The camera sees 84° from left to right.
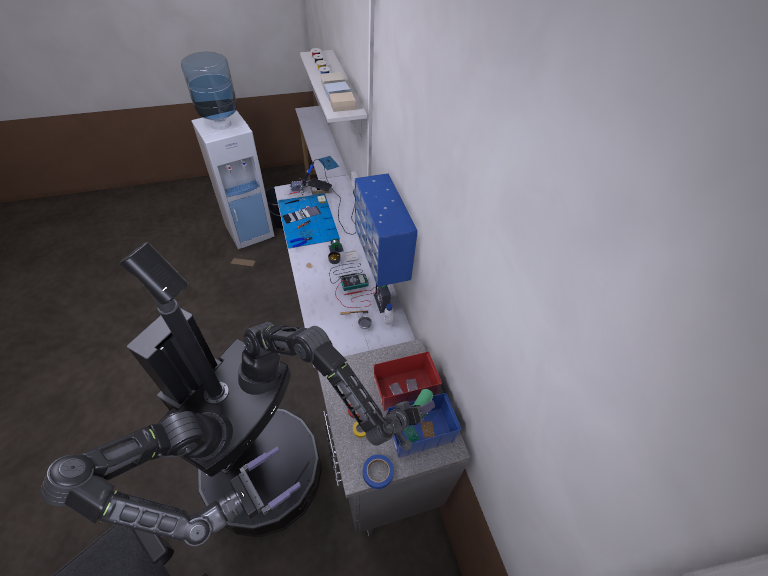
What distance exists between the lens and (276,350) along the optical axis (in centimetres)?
142.8

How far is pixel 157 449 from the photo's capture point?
122.8 centimetres

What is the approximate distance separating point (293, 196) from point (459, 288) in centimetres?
164.8

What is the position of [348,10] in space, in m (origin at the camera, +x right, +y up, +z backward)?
(-0.172, 1.346, -2.074)

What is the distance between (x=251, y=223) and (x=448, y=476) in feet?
7.881

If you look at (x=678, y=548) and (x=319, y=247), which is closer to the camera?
(x=678, y=548)

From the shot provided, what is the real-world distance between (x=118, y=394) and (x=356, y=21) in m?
2.478

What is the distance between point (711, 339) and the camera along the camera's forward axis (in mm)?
583

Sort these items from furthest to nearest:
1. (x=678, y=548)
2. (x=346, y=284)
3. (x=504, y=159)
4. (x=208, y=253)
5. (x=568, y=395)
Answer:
(x=208, y=253) > (x=346, y=284) > (x=504, y=159) > (x=568, y=395) > (x=678, y=548)

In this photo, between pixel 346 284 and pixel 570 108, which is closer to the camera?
pixel 570 108

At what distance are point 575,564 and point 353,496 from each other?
0.807 m

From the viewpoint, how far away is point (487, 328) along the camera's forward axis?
4.140 ft

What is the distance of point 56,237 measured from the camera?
11.296 feet

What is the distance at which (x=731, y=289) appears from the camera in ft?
1.784

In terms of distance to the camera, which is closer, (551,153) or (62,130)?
(551,153)

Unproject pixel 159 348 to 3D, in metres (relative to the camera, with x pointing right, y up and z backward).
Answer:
(-0.708, -0.191, -1.348)

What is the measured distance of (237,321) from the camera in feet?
9.789

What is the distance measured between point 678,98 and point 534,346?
608 millimetres

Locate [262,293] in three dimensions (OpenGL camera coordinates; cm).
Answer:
(-89.6, -4.1, -315.4)

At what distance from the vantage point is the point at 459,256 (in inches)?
53.45

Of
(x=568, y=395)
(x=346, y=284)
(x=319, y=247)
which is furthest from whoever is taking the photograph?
(x=319, y=247)

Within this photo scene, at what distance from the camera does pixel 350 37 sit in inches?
84.17

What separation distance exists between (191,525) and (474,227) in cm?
108.7
